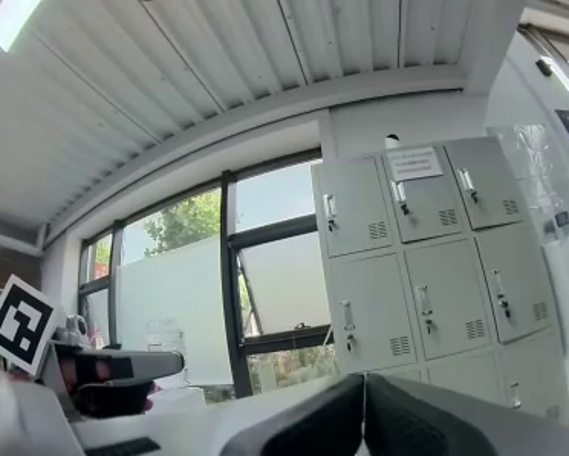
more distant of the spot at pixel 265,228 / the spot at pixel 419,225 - the spot at pixel 265,228
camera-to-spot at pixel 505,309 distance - 0.5 metres
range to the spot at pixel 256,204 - 2.1 metres
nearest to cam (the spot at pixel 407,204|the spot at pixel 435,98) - the spot at pixel 407,204
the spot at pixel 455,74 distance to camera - 1.4 metres
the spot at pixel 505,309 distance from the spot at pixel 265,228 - 1.7 metres
